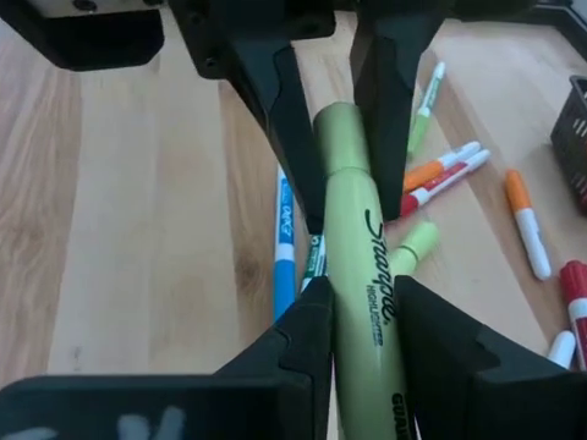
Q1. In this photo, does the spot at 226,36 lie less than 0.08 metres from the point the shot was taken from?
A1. No.

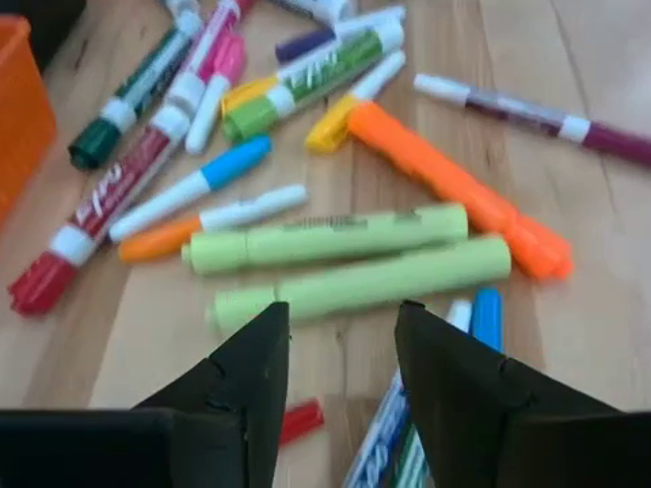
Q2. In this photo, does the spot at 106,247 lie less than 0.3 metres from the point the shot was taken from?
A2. Yes.

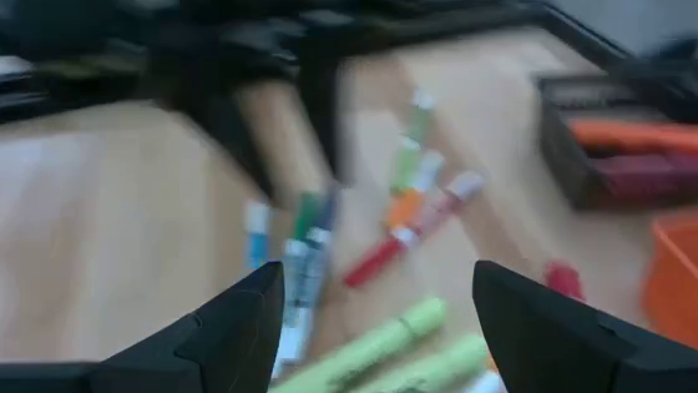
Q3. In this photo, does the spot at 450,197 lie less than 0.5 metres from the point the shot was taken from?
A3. Yes.

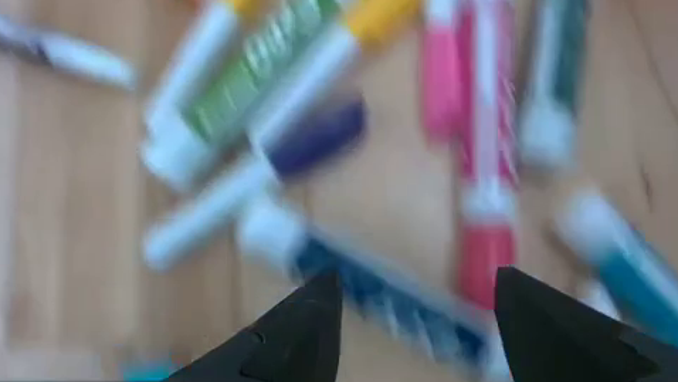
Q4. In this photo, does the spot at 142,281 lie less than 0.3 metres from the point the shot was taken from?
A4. Yes.

